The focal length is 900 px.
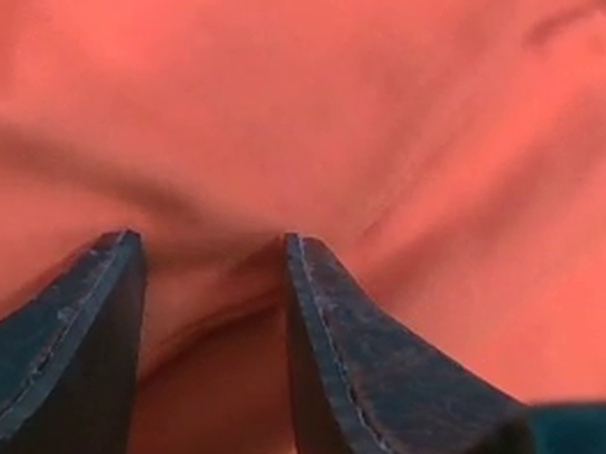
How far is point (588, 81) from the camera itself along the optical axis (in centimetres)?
17.4

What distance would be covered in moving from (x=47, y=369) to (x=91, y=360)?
1.0 cm

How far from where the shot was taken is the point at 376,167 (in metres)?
0.161

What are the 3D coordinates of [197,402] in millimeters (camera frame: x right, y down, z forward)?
(-18, 29, 155)

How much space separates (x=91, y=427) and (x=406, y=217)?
0.082m

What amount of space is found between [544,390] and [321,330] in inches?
3.29

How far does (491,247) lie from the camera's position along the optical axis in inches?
6.57

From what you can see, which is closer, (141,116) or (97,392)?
(97,392)

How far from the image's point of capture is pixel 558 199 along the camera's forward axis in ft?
0.560

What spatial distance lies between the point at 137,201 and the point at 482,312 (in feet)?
0.214

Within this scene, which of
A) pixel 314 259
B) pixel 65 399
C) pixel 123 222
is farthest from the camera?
pixel 123 222

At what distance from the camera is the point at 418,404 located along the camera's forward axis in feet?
0.266

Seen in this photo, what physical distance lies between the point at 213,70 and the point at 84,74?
0.022m

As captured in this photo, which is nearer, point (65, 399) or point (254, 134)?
point (65, 399)

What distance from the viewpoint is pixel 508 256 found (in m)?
0.168

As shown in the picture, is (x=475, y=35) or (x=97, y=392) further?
(x=475, y=35)

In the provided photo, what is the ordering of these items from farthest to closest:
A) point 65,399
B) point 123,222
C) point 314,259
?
1. point 123,222
2. point 314,259
3. point 65,399

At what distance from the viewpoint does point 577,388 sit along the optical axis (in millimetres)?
173

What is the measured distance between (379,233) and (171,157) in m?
0.040

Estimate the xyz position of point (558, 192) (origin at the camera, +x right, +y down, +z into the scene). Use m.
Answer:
(0.047, -0.007, 0.171)

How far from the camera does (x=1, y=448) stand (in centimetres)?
6.5

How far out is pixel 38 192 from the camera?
5.74 inches

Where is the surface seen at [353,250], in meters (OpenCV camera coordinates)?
(0.009, 0.004, 0.162)
